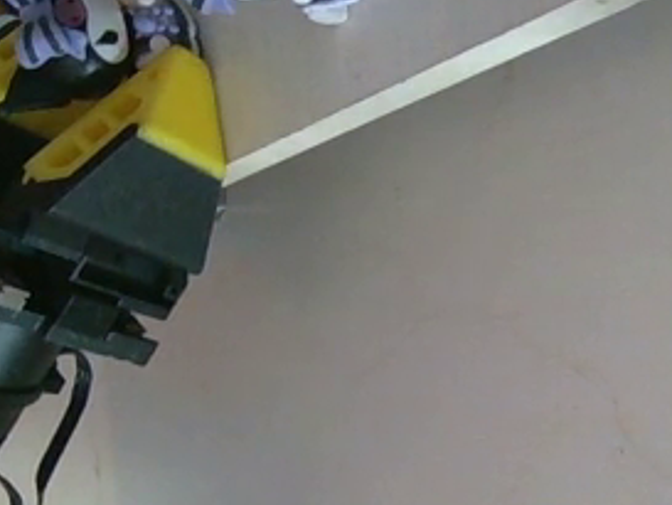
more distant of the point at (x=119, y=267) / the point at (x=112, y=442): the point at (x=112, y=442)
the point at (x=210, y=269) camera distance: 0.474 m
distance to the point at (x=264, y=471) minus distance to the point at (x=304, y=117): 0.146 m
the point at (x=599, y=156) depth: 0.284 m
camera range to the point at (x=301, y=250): 0.412 m
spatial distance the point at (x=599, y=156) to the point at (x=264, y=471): 0.230 m
